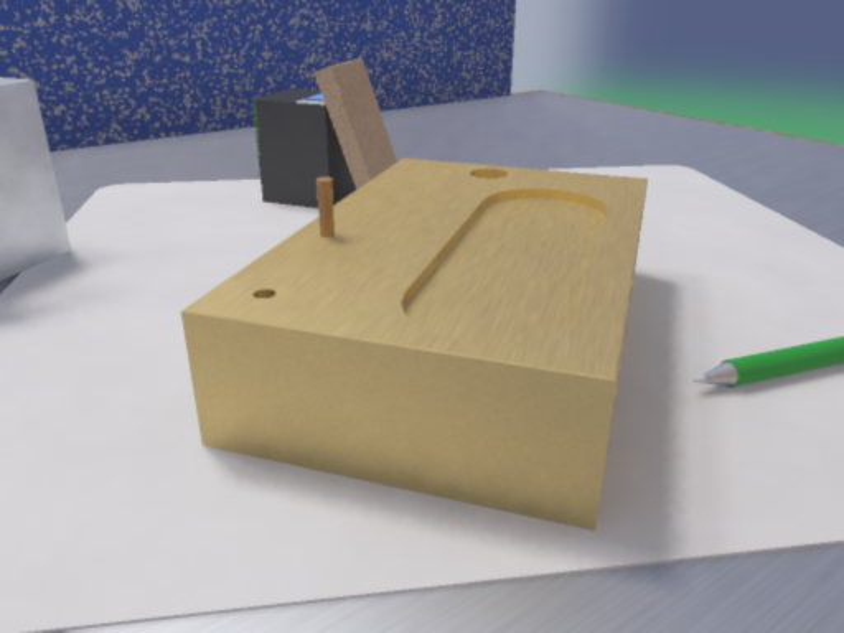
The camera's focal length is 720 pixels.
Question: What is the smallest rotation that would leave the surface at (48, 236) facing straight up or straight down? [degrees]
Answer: 90 degrees

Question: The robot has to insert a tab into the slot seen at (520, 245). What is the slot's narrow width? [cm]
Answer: 5.0 cm

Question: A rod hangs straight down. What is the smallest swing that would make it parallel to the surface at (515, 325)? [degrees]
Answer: 90 degrees

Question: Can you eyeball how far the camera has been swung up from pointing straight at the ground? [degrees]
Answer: 64 degrees

